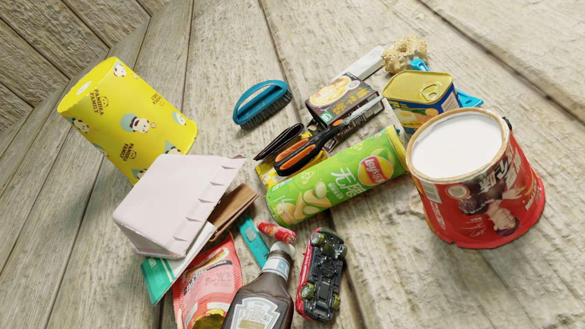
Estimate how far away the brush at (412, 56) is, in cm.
69.3
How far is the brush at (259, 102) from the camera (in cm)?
91.7
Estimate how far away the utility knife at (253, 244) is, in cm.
67.5
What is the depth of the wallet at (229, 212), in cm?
75.0
